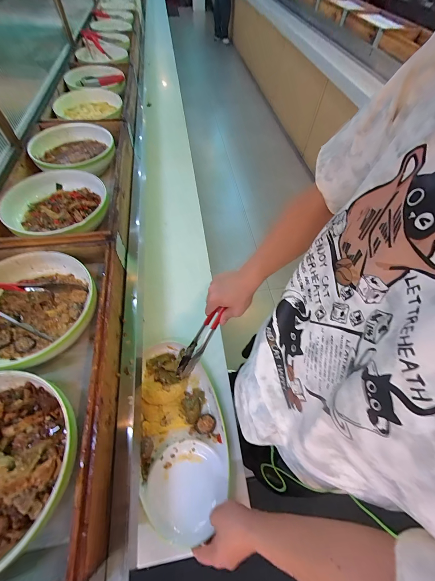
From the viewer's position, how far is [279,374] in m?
0.33

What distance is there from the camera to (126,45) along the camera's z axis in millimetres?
1330

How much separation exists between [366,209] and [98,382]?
43.5cm

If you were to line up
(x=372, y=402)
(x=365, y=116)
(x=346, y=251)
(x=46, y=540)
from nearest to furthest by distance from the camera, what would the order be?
(x=372, y=402), (x=346, y=251), (x=365, y=116), (x=46, y=540)

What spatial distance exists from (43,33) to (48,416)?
1615 mm

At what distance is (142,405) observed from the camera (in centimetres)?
52.4

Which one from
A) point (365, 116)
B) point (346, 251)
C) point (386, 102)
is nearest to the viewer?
point (346, 251)

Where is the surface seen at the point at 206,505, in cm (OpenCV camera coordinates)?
(-2.1, 40.2, 44.6)

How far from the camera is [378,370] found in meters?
0.17

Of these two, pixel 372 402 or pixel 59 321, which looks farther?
pixel 59 321

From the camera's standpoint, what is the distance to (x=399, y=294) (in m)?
0.18

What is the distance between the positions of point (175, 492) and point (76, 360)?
0.33m

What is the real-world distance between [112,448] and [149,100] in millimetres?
1567

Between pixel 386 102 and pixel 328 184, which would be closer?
pixel 386 102

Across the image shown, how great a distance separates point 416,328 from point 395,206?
0.318 ft

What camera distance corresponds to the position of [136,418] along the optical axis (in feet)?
1.67

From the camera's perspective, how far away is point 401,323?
0.17 meters

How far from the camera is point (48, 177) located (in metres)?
0.64

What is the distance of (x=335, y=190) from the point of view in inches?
13.44

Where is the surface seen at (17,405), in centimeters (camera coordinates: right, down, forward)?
(-31.3, 18.1, 37.4)

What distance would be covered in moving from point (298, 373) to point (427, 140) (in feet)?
0.81

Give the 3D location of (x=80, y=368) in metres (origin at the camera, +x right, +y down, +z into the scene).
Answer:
(-0.262, 0.149, 0.455)

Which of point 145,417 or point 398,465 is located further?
point 145,417
